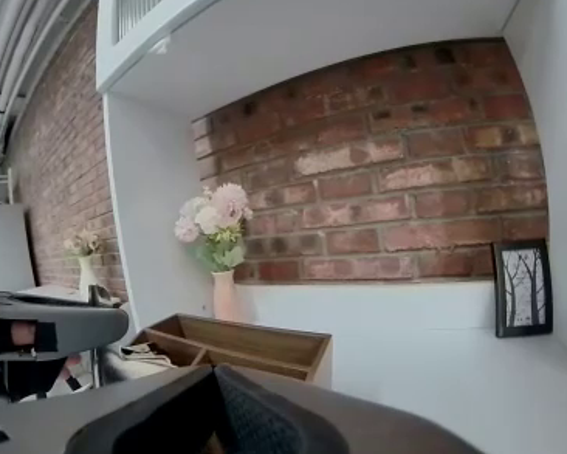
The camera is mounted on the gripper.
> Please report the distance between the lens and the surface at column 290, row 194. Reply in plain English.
In camera coordinates, the surface at column 290, row 194 has a depth of 551 mm.
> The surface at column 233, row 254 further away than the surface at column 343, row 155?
no
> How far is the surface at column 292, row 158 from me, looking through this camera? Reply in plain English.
Seen from the camera, the surface at column 292, row 158 lies at a depth of 544 mm.
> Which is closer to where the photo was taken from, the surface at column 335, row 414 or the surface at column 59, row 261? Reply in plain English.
When the surface at column 335, row 414 and the surface at column 59, row 261 are compared by distance to the camera, the closer is the surface at column 335, row 414.
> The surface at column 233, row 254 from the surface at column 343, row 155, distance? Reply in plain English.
A string stretched from the surface at column 233, row 254 to the surface at column 343, row 155 would measure 309 mm.
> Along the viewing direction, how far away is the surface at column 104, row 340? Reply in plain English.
The distance between the lens and the surface at column 104, row 340 is 121 mm.
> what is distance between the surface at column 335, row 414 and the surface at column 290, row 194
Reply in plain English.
Straight-line distance, the surface at column 335, row 414 to the surface at column 290, row 194: 504 mm.
